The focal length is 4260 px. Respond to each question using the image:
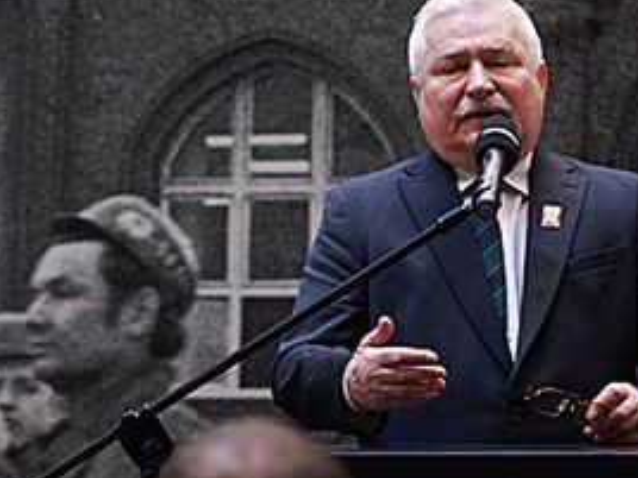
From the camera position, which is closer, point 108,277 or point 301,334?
point 301,334

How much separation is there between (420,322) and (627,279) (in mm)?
465

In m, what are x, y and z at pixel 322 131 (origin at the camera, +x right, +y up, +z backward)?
(0.01, 0.42, -16.83)

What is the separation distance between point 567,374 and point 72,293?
26.0ft

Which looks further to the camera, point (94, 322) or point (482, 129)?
point (94, 322)

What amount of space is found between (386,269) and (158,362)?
7491mm

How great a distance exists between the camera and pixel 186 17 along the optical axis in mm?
17103

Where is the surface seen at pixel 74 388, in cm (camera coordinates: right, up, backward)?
(-95, -58, -1653)

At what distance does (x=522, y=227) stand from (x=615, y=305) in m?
0.28

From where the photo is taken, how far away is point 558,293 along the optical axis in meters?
9.01

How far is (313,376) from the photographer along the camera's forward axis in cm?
879

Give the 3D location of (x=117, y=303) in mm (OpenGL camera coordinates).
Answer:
(-786, -251, -16648)

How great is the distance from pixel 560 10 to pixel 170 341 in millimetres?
1988

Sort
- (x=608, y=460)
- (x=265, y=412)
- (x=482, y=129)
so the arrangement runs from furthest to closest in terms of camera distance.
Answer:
(x=265, y=412)
(x=482, y=129)
(x=608, y=460)

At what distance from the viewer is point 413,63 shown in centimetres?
966

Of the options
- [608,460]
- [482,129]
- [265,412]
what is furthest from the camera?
[265,412]

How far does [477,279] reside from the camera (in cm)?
904

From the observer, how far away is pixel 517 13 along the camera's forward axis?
9506mm

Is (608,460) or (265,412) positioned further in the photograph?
(265,412)

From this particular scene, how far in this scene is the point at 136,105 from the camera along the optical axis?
55.9 ft

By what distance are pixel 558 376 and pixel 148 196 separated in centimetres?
808

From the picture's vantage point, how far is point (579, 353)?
29.4ft

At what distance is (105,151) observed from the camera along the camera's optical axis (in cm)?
1698
